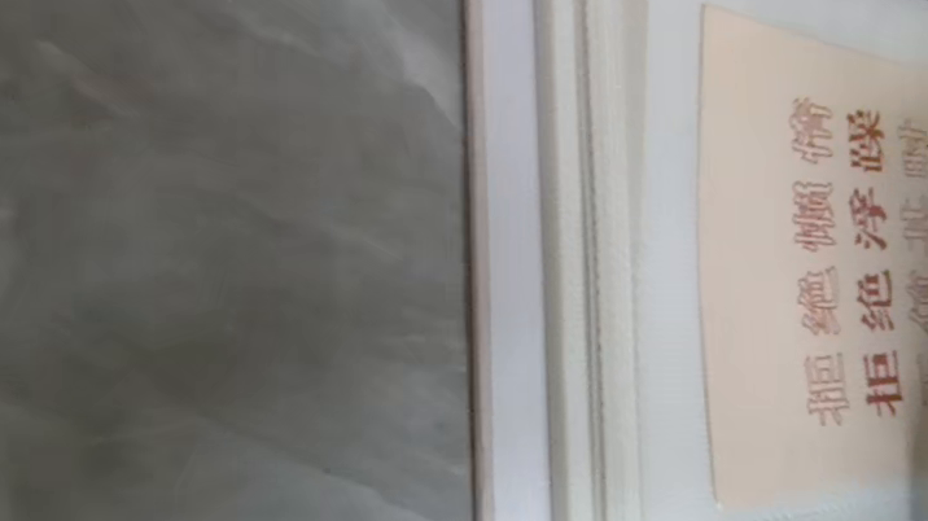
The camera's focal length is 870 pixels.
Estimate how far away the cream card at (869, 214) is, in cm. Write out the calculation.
Physical size ≈ 10.4 cm
Edges: (859, 53), (886, 483)
Apparent size = √((886 - 859)² + (483 - 53)²) = 431 px
Depth = focal length · physical size / apparent size = 870 · 10.4 / 431 = 21.0 cm
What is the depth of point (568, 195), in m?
0.170
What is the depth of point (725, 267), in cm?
18.8
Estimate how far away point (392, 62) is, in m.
0.153
